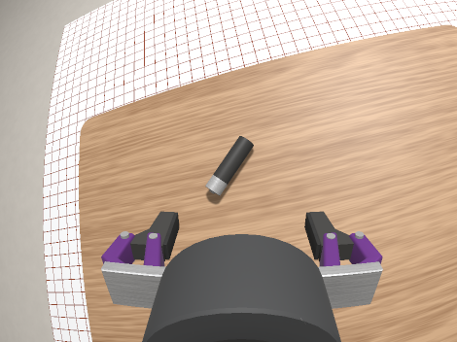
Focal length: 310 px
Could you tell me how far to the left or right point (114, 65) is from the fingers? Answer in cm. left 15.2cm
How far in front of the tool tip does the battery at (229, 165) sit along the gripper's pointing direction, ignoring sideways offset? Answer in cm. about 7.7cm
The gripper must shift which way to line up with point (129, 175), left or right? left
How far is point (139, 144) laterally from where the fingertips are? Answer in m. left 0.099m
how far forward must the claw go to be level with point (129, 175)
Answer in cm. about 10.5cm
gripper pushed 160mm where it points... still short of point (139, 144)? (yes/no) no
